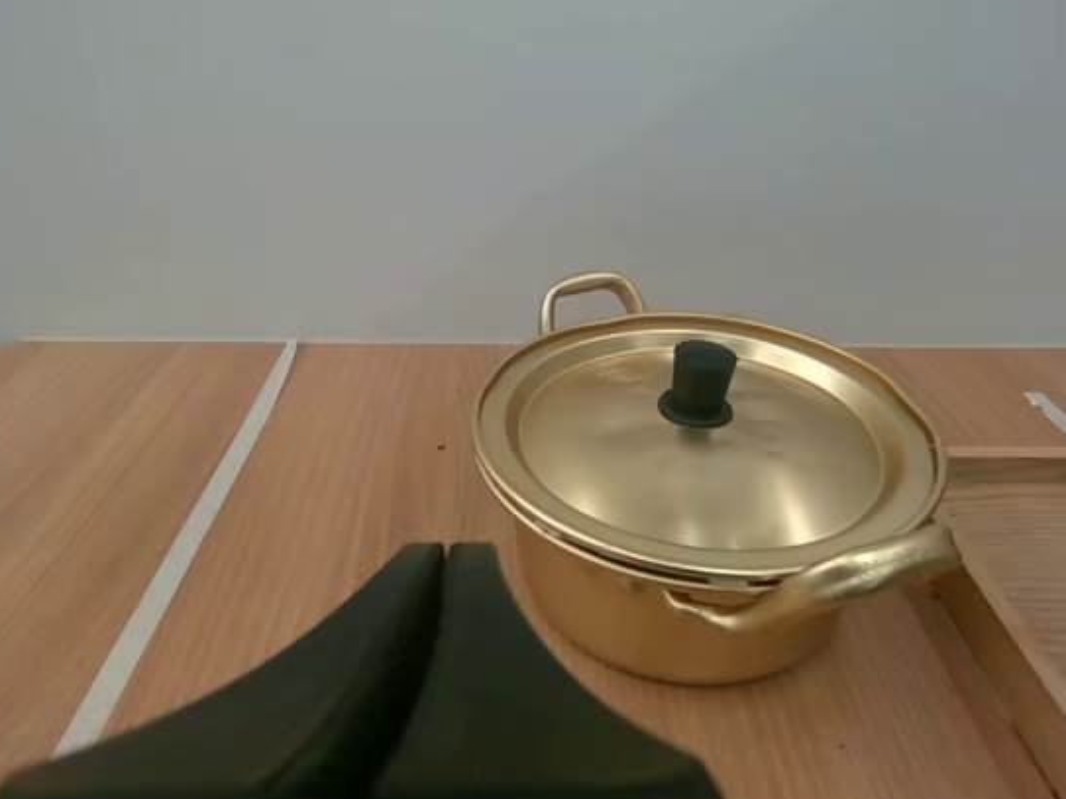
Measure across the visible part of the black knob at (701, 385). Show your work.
True span: about 3.2 cm
Edges: (691, 427), (712, 342)
Span in the image = sqrt((712 - 691)^2 + (427 - 342)^2) = 88 px
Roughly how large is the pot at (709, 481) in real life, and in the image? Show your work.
True span: about 15.7 cm
Edges: (473, 425), (935, 574)
Span in the image = sqrt((935 - 473)^2 + (574 - 425)^2) = 485 px
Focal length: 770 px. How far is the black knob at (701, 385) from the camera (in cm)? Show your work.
Distance = focal length * true span / span in the image = 770 * 3.2 / 88 = 28.0 cm
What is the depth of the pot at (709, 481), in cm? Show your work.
Distance = focal length * true span / span in the image = 770 * 15.7 / 485 = 24.9 cm
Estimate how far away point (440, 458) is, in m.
0.39
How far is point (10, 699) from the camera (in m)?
0.26
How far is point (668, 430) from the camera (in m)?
0.27
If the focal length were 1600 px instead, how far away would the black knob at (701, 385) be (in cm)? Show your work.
Distance = focal length * true span / span in the image = 1600 * 3.2 / 88 = 58.2 cm
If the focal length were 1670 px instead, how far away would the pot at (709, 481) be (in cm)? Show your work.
Distance = focal length * true span / span in the image = 1670 * 15.7 / 485 = 54.1 cm
